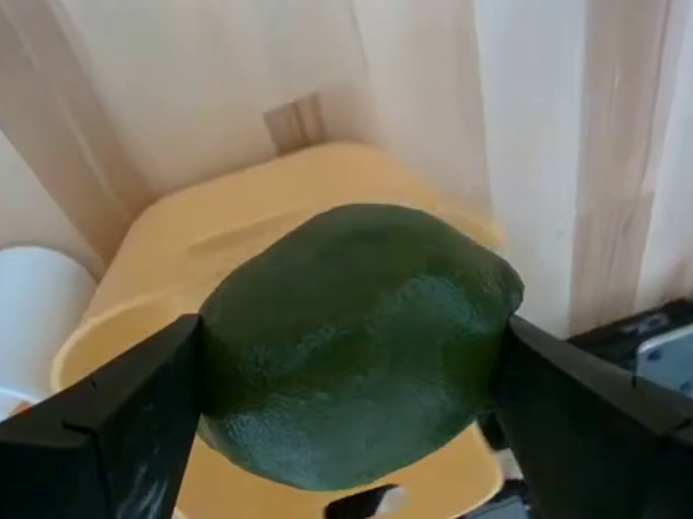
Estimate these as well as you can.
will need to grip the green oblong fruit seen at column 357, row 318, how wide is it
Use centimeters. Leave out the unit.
6.0
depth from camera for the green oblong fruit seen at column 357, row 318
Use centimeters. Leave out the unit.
8.8
